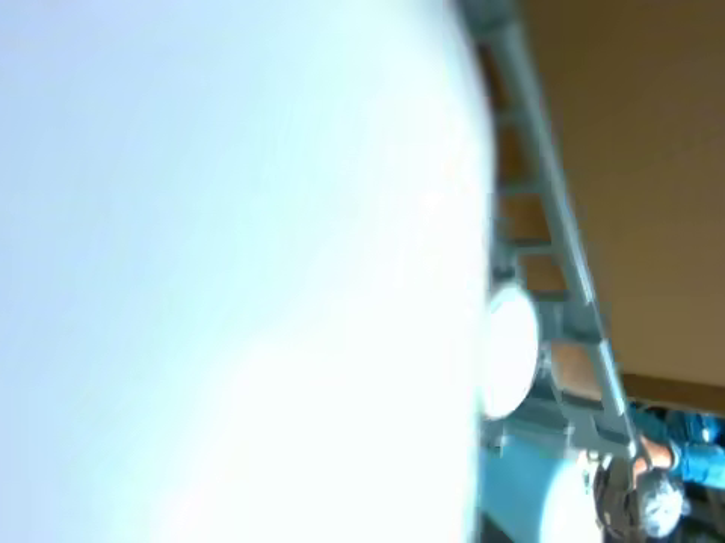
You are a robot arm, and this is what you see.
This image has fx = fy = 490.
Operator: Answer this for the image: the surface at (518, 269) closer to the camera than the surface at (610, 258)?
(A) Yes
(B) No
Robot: A
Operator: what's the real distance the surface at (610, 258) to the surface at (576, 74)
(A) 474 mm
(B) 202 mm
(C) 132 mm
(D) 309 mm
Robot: B
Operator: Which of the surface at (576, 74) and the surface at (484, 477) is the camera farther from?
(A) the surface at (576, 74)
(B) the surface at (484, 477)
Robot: A
